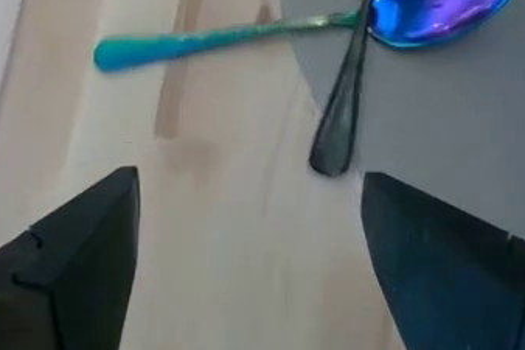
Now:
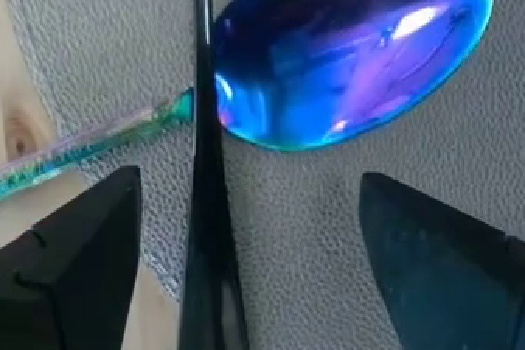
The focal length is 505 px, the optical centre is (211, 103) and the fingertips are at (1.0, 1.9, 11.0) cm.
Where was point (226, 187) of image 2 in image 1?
[361, 60]
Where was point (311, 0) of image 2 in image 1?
out of view
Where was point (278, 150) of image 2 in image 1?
[393, 45]
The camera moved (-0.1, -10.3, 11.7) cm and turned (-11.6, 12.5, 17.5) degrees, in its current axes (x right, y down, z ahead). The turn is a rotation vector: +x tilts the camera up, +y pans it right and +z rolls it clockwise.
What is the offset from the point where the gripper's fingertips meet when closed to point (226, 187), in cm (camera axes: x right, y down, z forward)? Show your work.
Same point in image 1: (361, 60)
Lens distortion: small
Corrected for the turn = (361, 60) rotated by (11.6, -12.5, -17.5) degrees = (217, -69)
Parallax in y = -69 - 187 = -256 px
Pixels from centre = -69 - 103 = -172 px
Depth = (focal length * move down - pixels from centre * move ahead) / parallax = (505 * (-10.3) - (-172) * 11.7) / (-256) = (-5201.5 - (-2012.4)) / (-256) = -3189.1 / (-256) = 12.5 cm
Right of the camera = (x - centre x) * depth / focal length = (226 - 211) * 12.5 / 505 = 0.4 cm
Down from the camera = (y - centre y) * depth / focal length = (187 - 103) * 12.5 / 505 = 2.1 cm
Offset = (right, down, depth) - fingertips = (0.4, 2.1, 12.5) - (1.0, 1.9, 11.0) = (-0.6, 0.2, 1.5) cm
Between the fingers? maybe
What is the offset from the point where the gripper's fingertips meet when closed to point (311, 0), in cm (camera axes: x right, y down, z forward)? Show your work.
Same point in image 1: out of view, so can't triangulate
Depth: about 10.6 cm
Right of the camera = (x - centre x) * depth / focal length = (311 - 211) * 10.6 / 505 = 2.1 cm
Down from the camera = (y - centre y) * depth / focal length = (0 - 103) * 10.6 / 505 = -2.2 cm
Offset = (right, down, depth) - fingertips = (2.1, -2.2, 10.6) - (1.0, 1.9, 11.0) = (1.1, -4.1, -0.4) cm
Between the fingers? no
